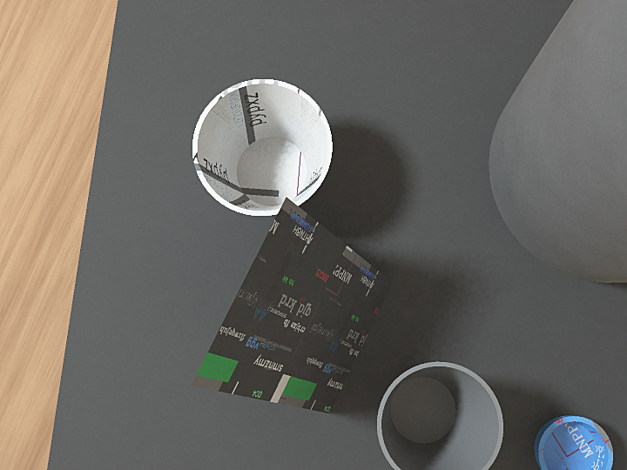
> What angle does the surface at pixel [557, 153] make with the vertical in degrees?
Approx. 1°
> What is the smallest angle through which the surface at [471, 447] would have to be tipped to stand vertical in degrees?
Approx. 8°
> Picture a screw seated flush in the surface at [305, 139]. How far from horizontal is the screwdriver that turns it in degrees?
Approx. 12°
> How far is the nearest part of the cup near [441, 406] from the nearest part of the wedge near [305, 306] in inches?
Approx. 0.9 in
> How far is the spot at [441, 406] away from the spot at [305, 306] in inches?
Approx. 3.9 in
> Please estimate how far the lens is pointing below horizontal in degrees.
Approx. 83°
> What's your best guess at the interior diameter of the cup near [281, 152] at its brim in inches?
Approx. 2.2 in
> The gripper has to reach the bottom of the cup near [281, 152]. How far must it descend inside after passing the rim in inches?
Approx. 2.0 in
